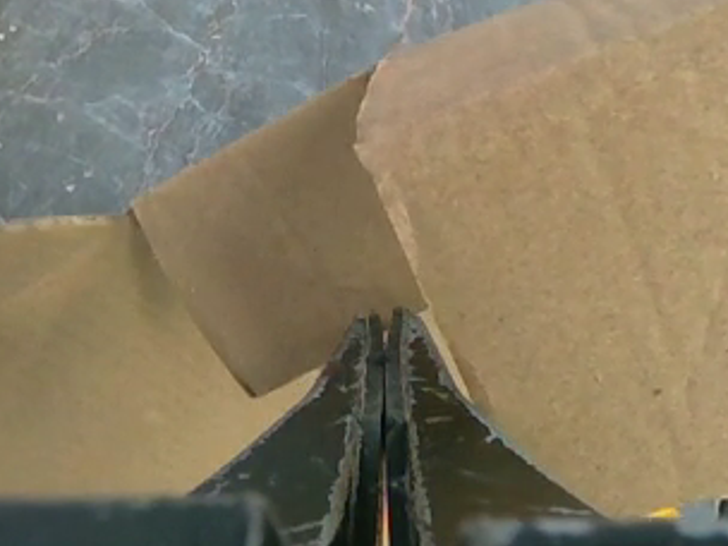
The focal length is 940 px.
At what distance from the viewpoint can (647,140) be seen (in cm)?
12.9

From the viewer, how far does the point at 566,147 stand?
131 millimetres

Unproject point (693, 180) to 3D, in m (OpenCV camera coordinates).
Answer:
(0.047, -0.013, 0.131)

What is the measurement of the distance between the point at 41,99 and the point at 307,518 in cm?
36.0

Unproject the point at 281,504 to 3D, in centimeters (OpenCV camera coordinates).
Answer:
(-0.7, 1.9, 8.1)

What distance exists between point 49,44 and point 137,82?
0.041 metres

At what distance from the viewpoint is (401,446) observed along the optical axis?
0.097 m

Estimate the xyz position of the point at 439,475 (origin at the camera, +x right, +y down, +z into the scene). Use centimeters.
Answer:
(0.7, 1.9, 8.7)

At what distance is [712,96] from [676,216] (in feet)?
0.059

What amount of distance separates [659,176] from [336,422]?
61 millimetres

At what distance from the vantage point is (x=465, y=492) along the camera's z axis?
0.083 meters

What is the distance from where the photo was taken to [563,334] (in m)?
0.143

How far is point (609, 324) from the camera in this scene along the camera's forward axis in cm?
14.1

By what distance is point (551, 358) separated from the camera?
0.144 m

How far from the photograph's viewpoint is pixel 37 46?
408 mm

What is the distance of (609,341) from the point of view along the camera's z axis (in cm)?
14.2
